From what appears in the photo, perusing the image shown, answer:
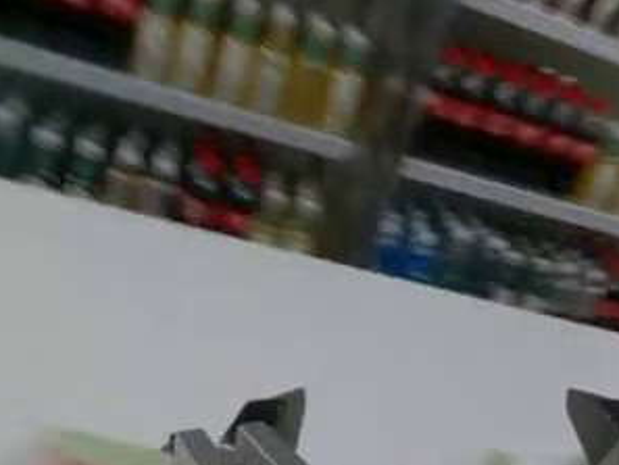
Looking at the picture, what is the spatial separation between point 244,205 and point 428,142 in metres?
0.401

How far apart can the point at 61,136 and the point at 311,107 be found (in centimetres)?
47.8

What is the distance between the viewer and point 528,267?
152.1 centimetres

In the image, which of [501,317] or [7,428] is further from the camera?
[501,317]

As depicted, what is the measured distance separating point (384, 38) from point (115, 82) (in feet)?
1.650

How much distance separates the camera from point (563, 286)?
4.997ft

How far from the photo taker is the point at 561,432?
1.435 feet

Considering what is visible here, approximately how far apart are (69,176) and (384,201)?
1.971 feet

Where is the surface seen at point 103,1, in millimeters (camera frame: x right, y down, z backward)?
(-359, -408, -1271)

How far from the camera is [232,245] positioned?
1.838 feet

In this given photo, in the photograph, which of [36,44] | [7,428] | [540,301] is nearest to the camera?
[7,428]

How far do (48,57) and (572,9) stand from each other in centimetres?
101.4

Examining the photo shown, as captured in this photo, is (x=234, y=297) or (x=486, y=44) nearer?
(x=234, y=297)

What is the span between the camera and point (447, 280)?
4.947ft

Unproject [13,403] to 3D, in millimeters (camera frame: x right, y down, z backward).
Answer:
(-133, 78, -329)

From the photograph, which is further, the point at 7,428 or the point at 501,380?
the point at 501,380

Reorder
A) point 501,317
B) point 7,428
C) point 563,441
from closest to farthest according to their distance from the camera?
point 7,428 < point 563,441 < point 501,317

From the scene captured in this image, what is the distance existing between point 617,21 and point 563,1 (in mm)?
140

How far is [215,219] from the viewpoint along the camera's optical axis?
1407mm

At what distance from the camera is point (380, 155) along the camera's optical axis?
4.240 ft

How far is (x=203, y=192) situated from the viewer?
1388 mm

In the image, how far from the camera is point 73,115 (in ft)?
4.915

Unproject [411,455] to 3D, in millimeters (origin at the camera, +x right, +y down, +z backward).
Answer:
(57, 123, -373)
